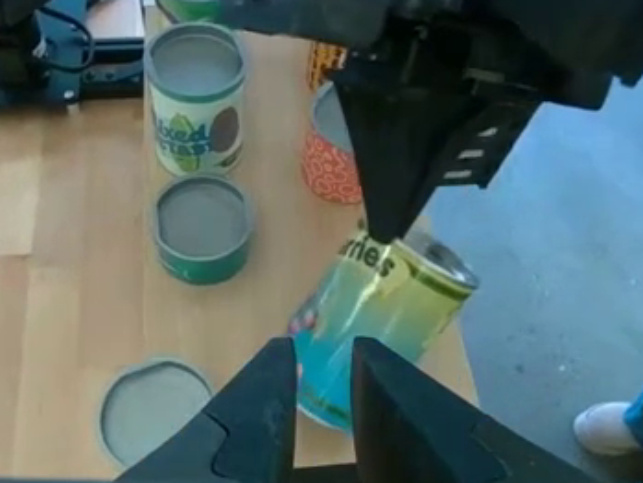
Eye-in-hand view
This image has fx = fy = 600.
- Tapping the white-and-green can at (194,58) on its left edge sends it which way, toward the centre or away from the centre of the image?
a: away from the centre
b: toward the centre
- b
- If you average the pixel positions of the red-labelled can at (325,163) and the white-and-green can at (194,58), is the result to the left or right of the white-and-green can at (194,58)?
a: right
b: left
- a
